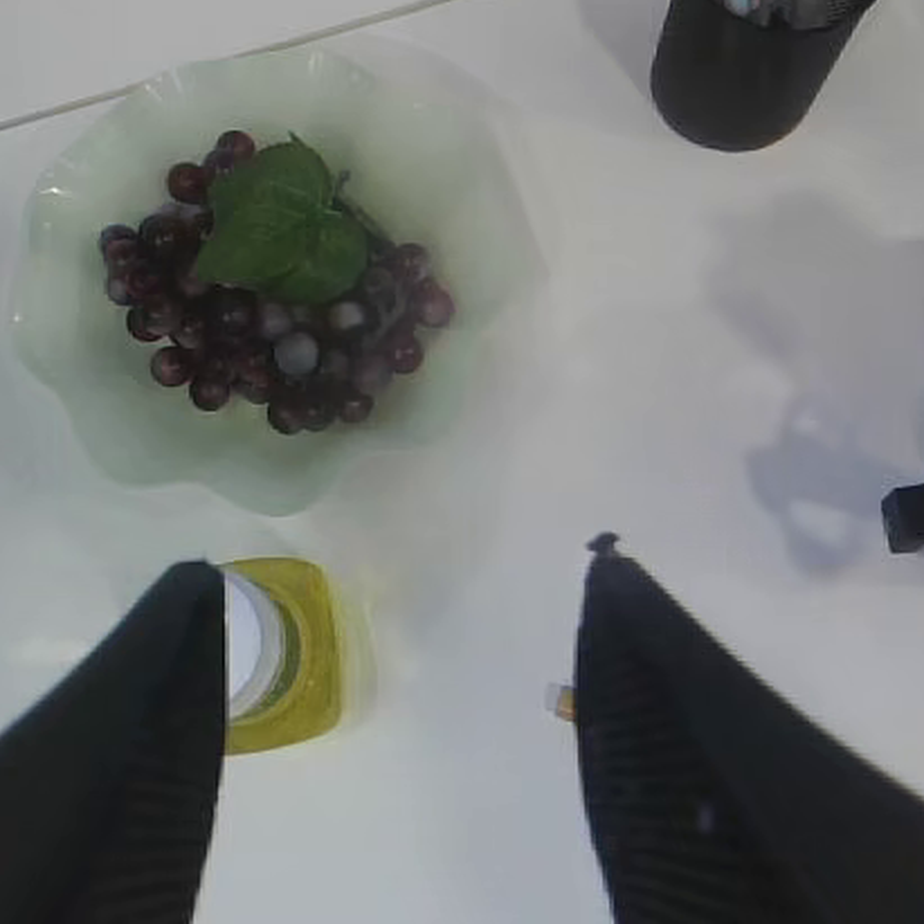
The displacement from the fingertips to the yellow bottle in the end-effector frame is 2.9 cm to the left, 13.4 cm down and 17.1 cm forward.
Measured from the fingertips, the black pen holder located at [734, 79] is 43.3 cm away.
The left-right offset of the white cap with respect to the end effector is 3.6 cm to the left.
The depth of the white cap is 29.5 cm.
